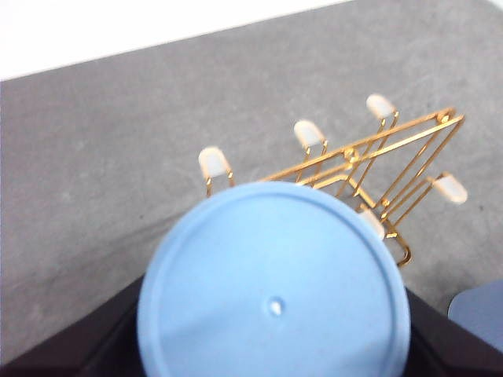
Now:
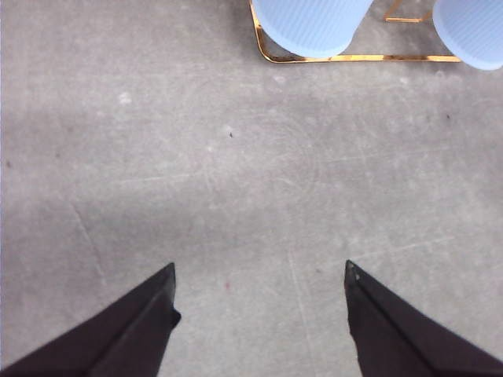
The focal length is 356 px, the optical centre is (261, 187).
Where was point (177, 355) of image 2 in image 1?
out of view
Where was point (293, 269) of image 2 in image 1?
out of view
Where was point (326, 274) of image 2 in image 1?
out of view
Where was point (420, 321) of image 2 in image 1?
on the gripper
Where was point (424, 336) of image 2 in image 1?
on the gripper
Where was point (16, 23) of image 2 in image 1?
out of view
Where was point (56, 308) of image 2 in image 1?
out of view
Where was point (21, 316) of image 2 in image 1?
out of view
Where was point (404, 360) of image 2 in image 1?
on the gripper
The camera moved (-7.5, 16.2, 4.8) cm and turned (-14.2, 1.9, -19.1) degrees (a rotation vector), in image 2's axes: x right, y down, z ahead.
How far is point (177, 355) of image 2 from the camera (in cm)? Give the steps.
Match in image 1: out of view, so can't triangulate
Depth ≈ 22.5 cm
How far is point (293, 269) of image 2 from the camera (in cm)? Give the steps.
Match in image 1: out of view, so can't triangulate
Depth ≈ 26.2 cm
